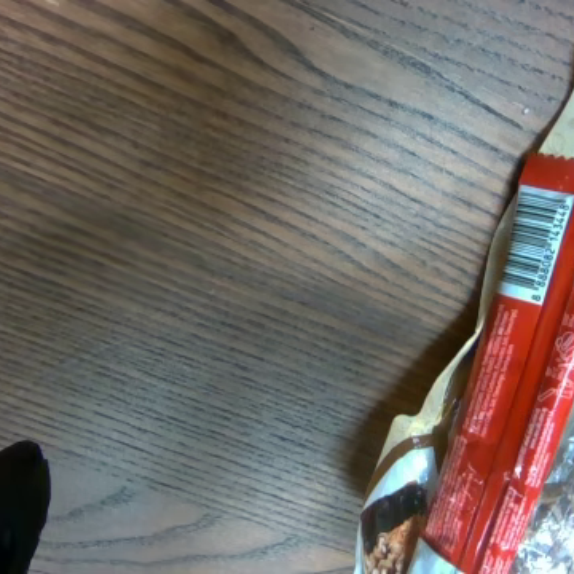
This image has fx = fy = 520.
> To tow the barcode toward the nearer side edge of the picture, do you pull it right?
yes
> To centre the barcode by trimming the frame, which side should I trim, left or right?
left
